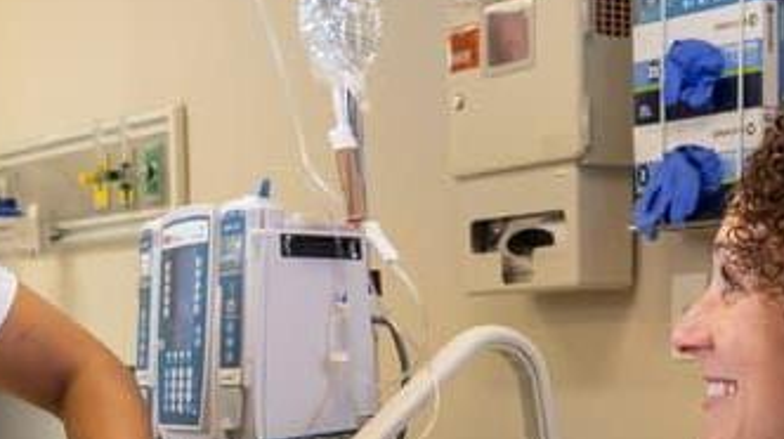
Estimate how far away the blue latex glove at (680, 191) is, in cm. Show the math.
Opposite edges: (636, 191), (725, 191)
Physical size: about 11.7 cm
Size in the image = 725 - 636 = 89 px
Focal length: about 1430 px
Distance from the camera = focal length * physical size / size in the image = 1430 * 11.7 / 89 = 188.0 cm
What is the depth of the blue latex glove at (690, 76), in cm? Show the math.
Opposite edges: (694, 38), (694, 113)
Physical size: about 10.0 cm
Size in the image = 113 - 38 = 75 px
Distance from the camera = focal length * physical size / size in the image = 1430 * 10.0 / 75 = 190.7 cm
